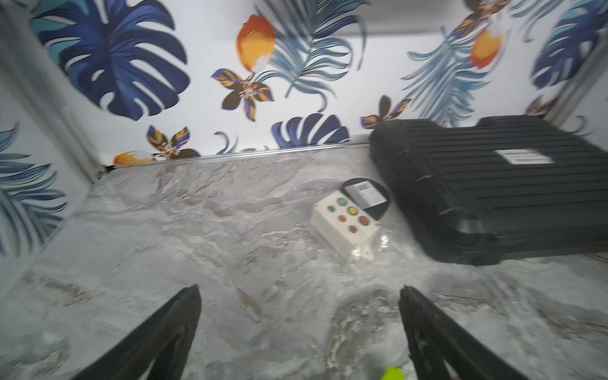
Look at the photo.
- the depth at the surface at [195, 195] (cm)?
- 39.2 centimeters
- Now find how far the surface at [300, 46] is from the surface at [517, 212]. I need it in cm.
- 41.9 centimeters
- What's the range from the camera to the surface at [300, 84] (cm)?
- 46.0 centimeters
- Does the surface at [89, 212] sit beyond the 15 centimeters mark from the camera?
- yes
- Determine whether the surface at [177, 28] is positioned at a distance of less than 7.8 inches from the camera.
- no
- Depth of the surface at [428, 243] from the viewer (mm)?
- 290 millimeters
